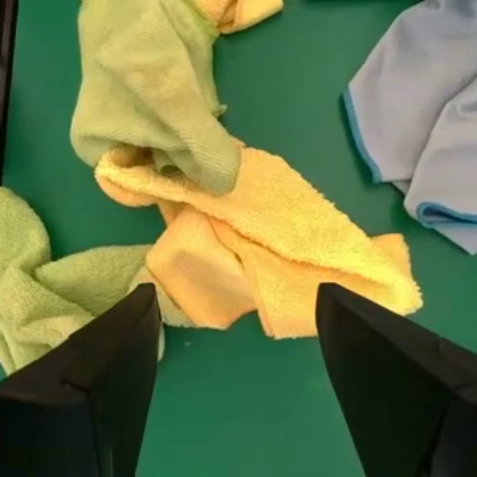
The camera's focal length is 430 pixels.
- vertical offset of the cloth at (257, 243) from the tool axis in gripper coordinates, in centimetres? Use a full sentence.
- In the end effector's frame, the vertical correction needed to align with the cloth at (257, 243) is 4.5 centimeters down.
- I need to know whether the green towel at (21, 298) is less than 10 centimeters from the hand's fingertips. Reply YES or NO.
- NO
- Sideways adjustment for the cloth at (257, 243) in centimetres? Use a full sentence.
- Seen from the wrist camera, the cloth at (257, 243) is offset from the fingertips by 2.8 centimeters to the right.
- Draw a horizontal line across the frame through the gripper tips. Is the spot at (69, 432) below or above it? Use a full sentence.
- The spot at (69, 432) appears below the gripper tips in the frame.
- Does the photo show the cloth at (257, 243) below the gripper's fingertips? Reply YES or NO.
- NO.
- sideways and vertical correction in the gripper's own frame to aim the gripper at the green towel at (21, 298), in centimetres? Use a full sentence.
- To line the gripper up with the green towel at (21, 298) in its own frame, it should move 13.0 centimeters to the left and 8.3 centimeters down.
